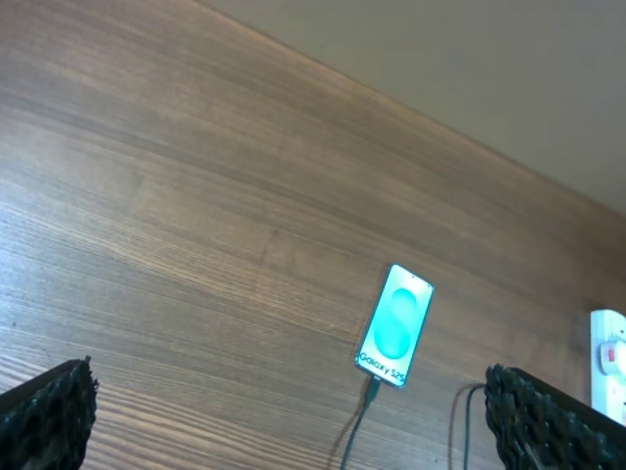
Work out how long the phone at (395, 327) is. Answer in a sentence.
It measures roughly 14.5 centimetres.
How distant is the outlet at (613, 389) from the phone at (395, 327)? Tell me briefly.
Roughly 35.4 centimetres.
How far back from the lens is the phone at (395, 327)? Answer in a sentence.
That's 53.7 centimetres.
